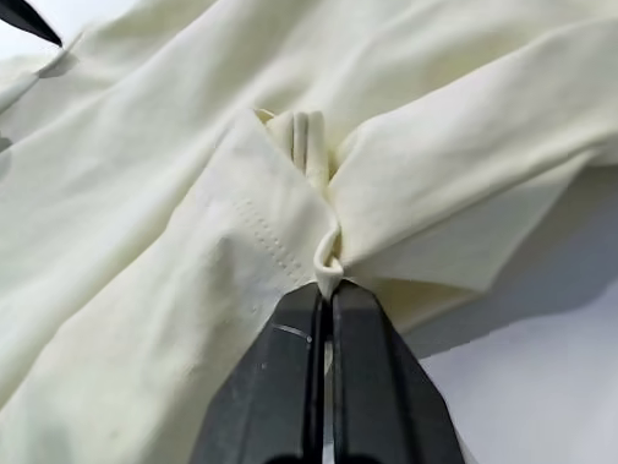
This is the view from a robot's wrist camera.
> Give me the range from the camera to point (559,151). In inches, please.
It's 3.1 in away.
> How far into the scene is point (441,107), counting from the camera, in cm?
Maybe 9.2 cm.
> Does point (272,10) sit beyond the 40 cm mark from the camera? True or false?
False
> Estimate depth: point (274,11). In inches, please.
Roughly 6.4 in.
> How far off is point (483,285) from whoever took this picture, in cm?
Looks like 10.0 cm.
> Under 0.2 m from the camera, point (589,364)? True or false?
True
